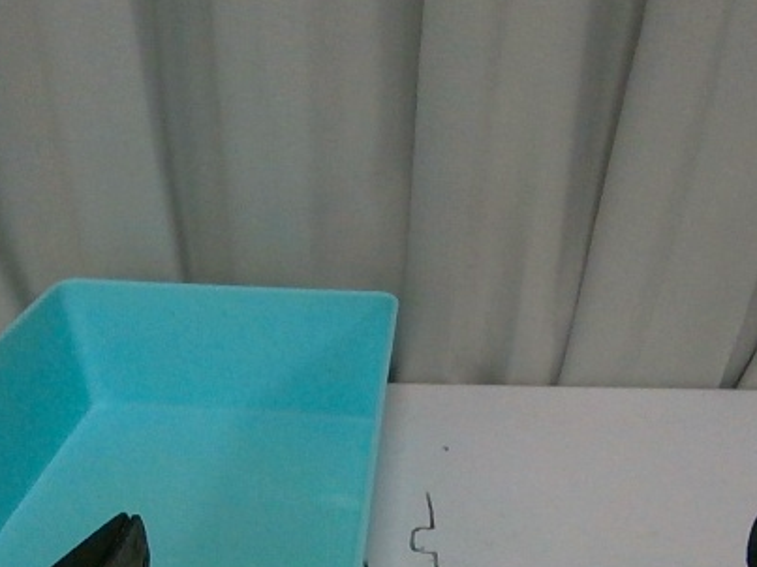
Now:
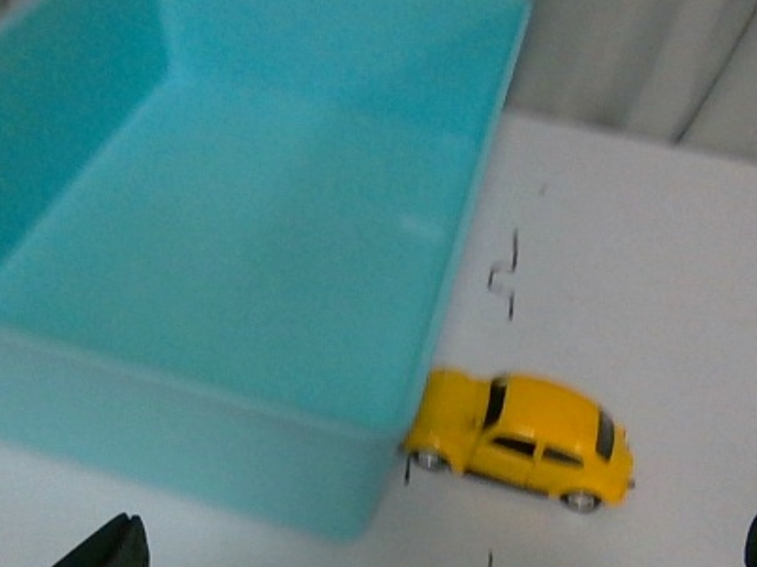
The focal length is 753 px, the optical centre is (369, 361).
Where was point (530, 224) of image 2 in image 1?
[442, 480]
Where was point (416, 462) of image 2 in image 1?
out of view
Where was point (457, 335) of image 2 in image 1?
out of view
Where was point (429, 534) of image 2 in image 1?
out of view
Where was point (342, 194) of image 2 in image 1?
[264, 484]
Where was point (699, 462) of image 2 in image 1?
out of view
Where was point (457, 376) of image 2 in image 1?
out of view
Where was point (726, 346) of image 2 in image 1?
[642, 560]
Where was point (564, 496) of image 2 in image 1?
out of view
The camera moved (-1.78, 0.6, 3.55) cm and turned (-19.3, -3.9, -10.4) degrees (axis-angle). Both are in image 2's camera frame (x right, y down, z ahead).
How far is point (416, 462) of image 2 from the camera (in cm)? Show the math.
Match in image 1: out of view, so can't triangulate
Depth by eye ~ 35.8 cm
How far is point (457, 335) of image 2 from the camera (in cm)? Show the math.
Match in image 1: out of view, so can't triangulate
Depth by eye ~ 42.3 cm
